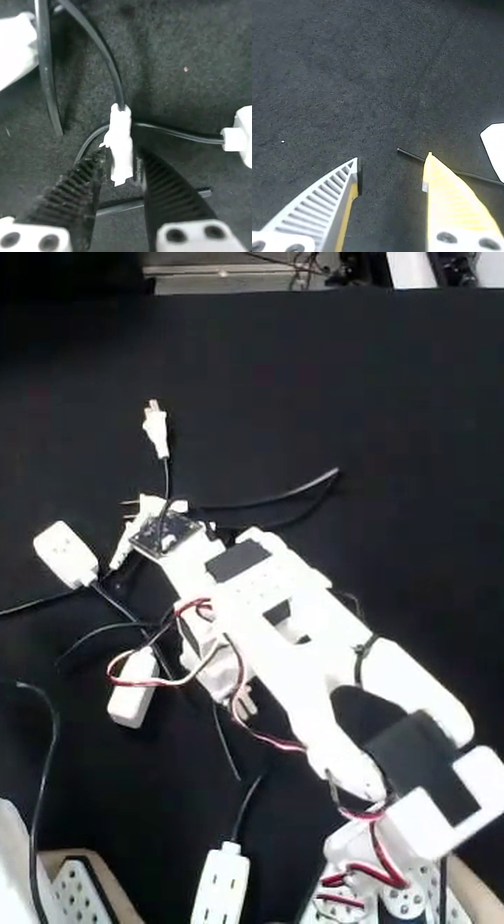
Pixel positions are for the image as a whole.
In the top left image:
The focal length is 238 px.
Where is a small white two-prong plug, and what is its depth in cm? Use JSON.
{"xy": [121, 142], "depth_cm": 11.5}
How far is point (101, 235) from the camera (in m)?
0.182
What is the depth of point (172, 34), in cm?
10.0
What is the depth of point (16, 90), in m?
0.118
